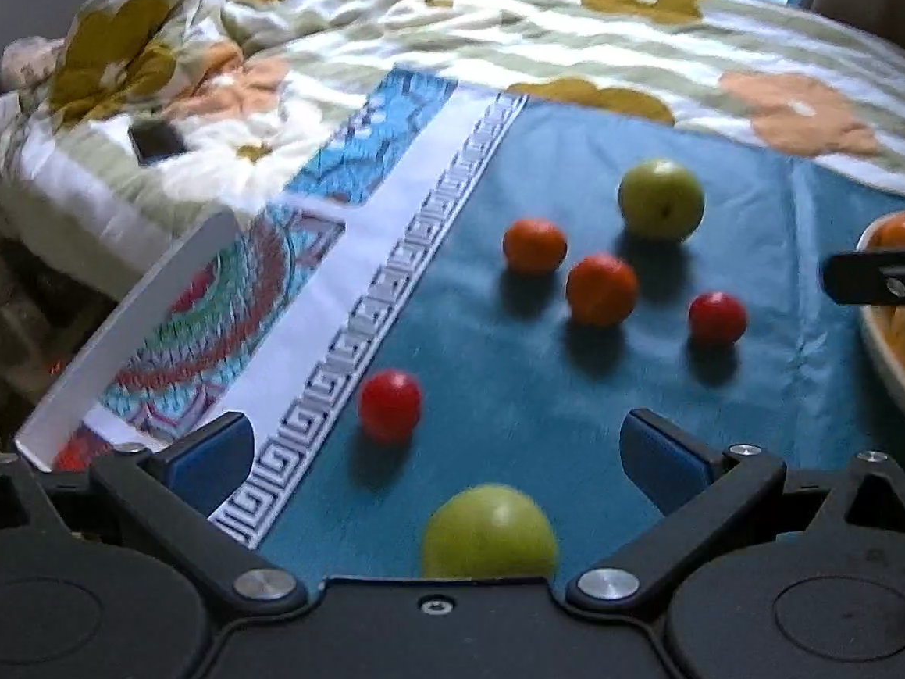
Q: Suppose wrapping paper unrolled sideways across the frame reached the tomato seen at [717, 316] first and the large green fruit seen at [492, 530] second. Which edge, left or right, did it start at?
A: right
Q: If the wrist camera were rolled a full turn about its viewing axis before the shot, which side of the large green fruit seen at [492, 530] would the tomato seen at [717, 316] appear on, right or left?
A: right
